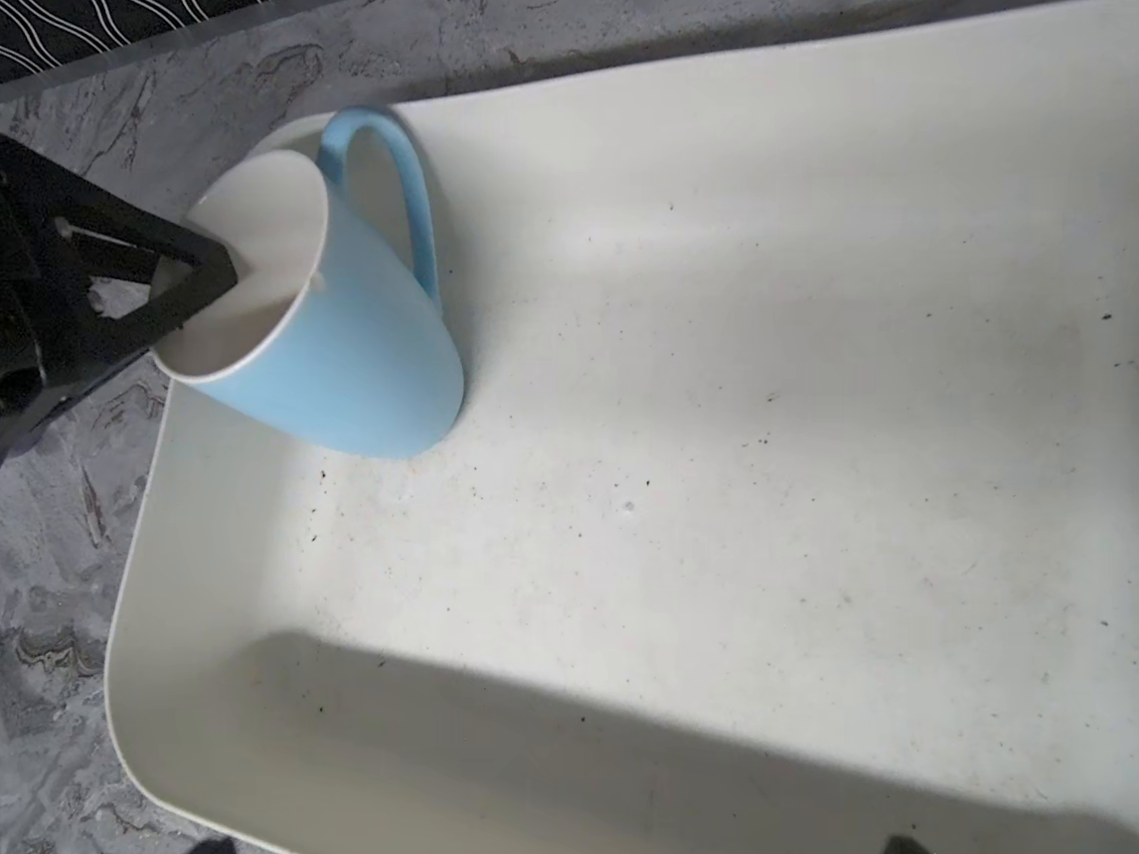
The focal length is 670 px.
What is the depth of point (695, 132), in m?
0.23
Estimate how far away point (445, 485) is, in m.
0.31
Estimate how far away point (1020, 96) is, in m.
0.19
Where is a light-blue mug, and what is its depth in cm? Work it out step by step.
Position in the image: (321, 346)
Endpoints: (293, 434), (373, 110)
Apparent span = sqrt((373 - 293)^2 + (434 - 110)^2) = 334 px
Actual span: about 11.7 cm
Depth = focal length * actual span / apparent span = 670 * 11.7 / 334 = 23.5 cm
